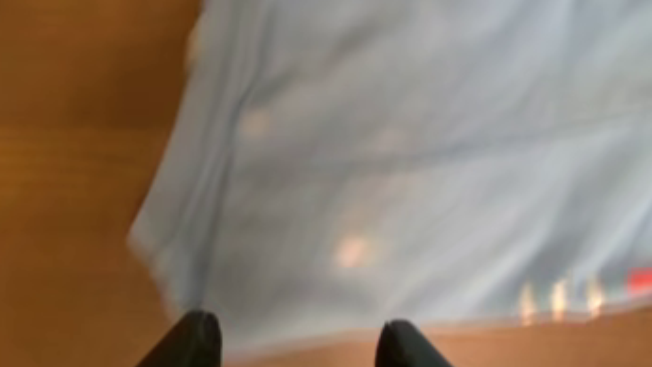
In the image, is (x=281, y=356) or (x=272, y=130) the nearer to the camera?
(x=272, y=130)

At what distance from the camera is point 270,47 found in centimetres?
25.1

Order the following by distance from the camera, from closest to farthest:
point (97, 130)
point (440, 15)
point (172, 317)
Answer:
point (440, 15)
point (97, 130)
point (172, 317)

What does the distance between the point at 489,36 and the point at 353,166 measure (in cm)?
7.8

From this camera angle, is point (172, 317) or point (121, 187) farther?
point (172, 317)

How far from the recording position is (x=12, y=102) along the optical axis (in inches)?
10.42

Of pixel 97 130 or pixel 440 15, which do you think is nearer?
pixel 440 15

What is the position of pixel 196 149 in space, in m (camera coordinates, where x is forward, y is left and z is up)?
(0.268, 0.057, 0.015)

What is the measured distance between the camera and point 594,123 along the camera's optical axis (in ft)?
0.849

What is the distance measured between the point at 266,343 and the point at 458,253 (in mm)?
101

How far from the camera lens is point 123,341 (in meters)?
0.306

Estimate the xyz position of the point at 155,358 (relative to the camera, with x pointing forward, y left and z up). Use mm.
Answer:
(77, 21, -22)

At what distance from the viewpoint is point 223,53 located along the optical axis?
0.829 feet

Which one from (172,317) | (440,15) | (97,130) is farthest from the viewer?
(172,317)

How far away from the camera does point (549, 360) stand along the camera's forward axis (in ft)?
0.980

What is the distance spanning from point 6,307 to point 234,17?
0.607ft

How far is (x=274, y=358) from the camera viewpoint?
305mm

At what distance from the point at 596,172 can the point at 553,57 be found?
0.054m

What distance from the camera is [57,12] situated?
250 mm

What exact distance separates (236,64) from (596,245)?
176 mm

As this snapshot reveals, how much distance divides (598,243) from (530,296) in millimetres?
38

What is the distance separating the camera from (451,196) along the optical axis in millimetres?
272

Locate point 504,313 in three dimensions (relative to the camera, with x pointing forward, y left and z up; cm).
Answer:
(29.1, -8.1, -5.9)
